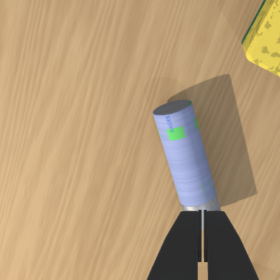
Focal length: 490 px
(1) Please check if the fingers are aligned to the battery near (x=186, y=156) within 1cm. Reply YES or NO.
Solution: NO
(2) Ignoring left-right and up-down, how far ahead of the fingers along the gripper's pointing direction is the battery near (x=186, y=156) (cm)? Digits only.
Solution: 9.4
